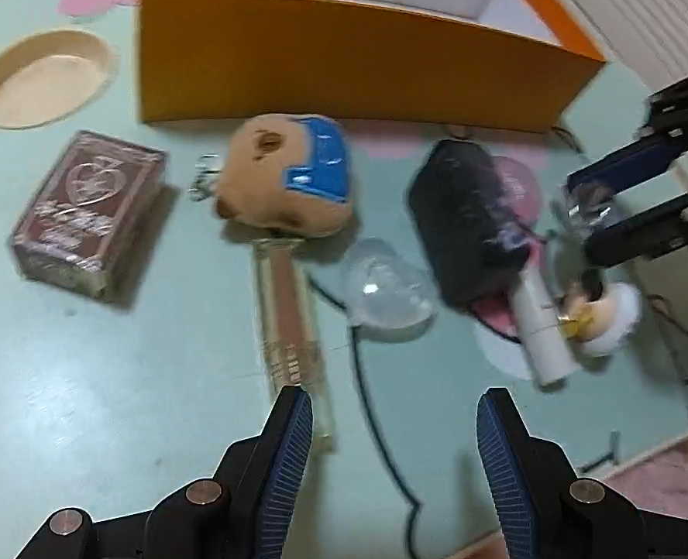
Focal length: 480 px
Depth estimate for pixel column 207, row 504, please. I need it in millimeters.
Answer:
around 74 millimeters
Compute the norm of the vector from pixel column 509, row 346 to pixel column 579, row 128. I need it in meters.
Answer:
around 0.195 meters
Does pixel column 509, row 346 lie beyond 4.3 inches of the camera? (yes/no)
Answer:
yes
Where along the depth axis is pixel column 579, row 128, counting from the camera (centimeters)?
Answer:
around 29.3 centimeters
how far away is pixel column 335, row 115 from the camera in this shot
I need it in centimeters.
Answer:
around 22.2 centimeters
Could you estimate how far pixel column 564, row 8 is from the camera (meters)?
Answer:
around 0.237 meters
